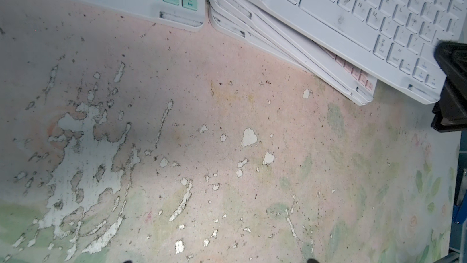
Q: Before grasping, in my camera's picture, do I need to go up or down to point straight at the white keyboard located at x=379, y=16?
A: up
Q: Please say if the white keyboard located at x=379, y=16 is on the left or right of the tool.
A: right
